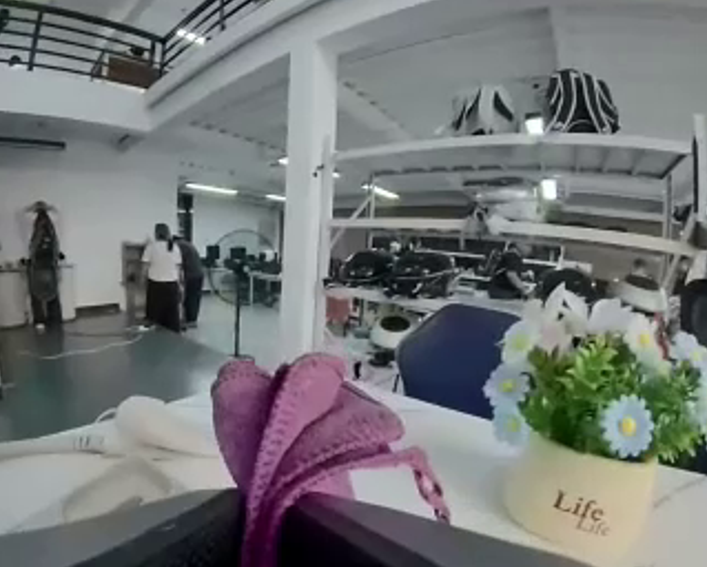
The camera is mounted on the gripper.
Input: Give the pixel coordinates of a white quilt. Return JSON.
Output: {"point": null}
Input: Any cloth in view? Return JSON.
Output: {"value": true}
